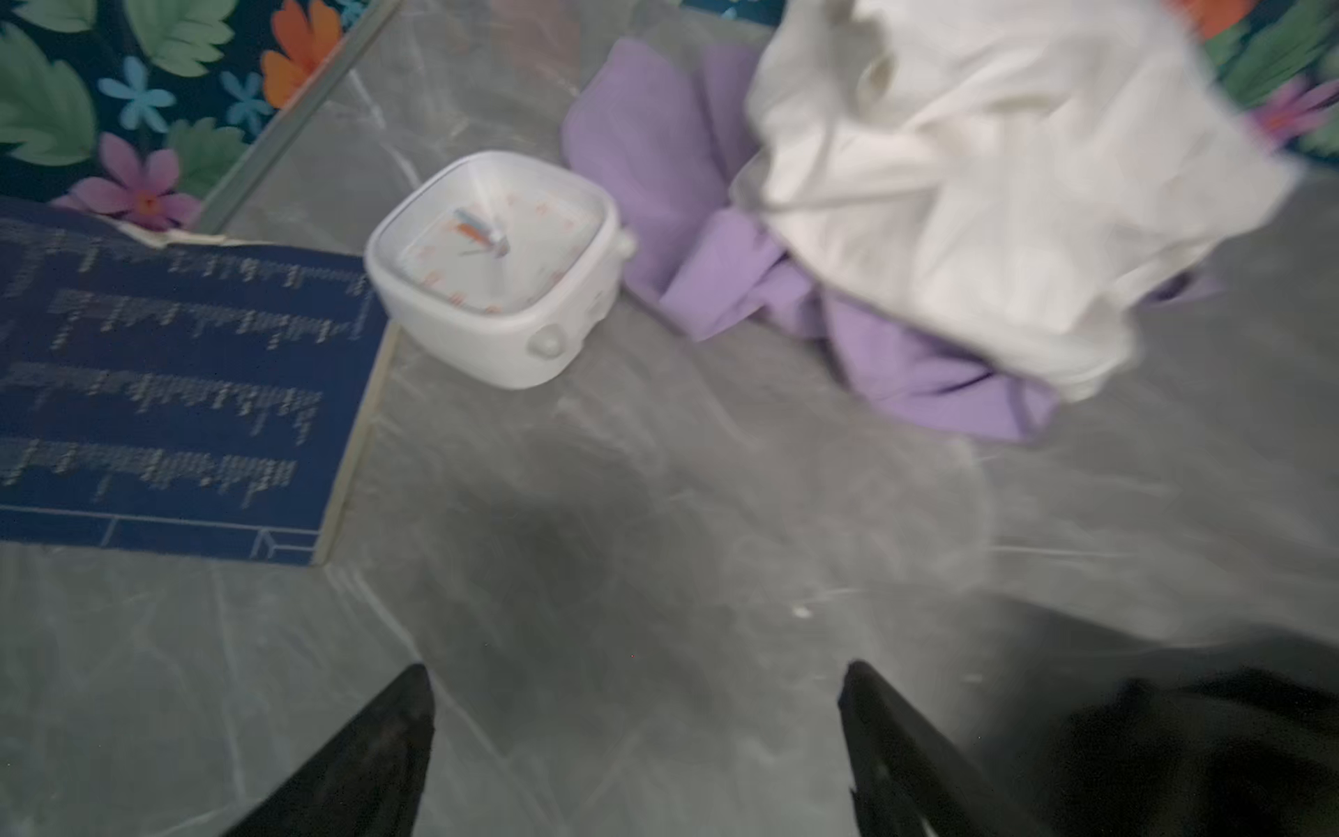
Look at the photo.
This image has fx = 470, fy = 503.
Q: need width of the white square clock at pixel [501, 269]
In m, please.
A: 0.102 m
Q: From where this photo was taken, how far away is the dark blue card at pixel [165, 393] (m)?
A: 0.192 m
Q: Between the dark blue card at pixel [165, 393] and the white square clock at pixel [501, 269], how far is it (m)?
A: 0.146 m
